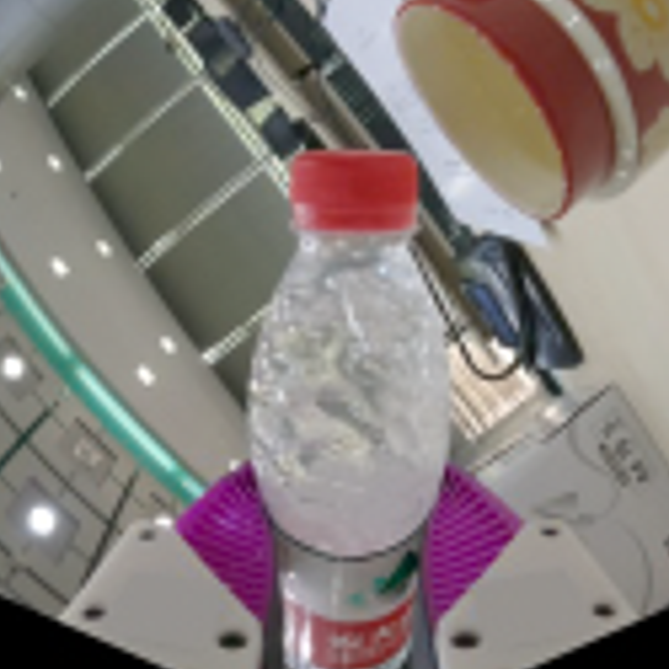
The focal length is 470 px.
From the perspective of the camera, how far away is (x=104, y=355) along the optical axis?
3469 mm

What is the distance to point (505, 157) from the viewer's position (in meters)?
0.125

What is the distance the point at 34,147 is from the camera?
4.100 m

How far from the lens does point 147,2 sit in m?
4.461

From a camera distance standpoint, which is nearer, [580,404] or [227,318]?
[580,404]

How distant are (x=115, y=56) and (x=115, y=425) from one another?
4.527 meters

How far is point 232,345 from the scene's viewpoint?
17.556 feet

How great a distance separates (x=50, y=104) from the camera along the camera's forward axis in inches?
188.83

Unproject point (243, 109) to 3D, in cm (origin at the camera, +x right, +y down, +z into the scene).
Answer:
(-97.3, -231.1, 440.8)

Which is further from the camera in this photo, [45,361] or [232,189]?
[232,189]

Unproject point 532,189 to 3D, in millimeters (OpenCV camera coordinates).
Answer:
(58, -41, 123)

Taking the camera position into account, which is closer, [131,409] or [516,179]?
[516,179]

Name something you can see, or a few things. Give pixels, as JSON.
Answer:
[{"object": "clear plastic bottle", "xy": [350, 430]}]

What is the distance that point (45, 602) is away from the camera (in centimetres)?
161.5

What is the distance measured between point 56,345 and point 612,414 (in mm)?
3678

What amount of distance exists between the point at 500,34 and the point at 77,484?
301.2 cm

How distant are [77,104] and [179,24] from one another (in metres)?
1.769

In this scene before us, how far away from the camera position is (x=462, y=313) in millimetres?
1728
